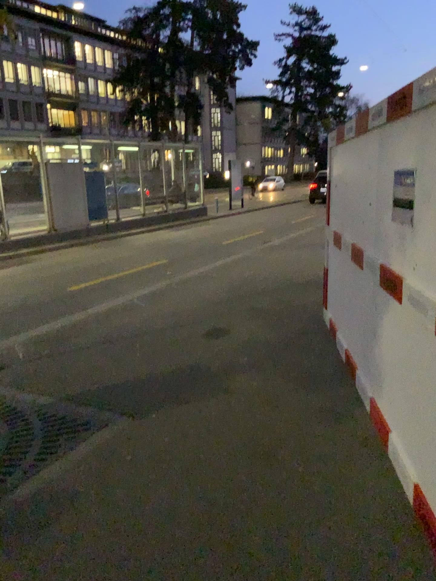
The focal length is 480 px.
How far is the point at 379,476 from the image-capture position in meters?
2.72

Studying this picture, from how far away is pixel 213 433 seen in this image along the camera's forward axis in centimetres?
327

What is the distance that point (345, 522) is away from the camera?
2379 mm

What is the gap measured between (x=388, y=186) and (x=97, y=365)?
10.0ft

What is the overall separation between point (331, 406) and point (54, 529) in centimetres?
205

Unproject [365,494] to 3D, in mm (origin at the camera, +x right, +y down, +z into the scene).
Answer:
(794, 1126, 2576)

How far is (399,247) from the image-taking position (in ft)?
8.66

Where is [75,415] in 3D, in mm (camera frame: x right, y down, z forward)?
(-1068, 987, 3623)

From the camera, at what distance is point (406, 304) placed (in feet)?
8.41

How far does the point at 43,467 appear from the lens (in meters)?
2.96

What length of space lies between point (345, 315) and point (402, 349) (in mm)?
1638

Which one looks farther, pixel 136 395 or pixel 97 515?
pixel 136 395

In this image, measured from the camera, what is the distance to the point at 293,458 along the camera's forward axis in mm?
2936

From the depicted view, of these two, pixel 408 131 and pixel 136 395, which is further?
pixel 136 395

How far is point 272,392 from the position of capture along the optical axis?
3844 millimetres

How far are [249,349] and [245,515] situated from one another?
7.91 ft

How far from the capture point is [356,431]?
3209 millimetres

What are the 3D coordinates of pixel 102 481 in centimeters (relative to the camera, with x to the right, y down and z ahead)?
(-67, 114, 280)

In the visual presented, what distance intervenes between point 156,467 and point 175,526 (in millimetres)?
535

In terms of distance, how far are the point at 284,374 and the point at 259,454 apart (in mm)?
1259
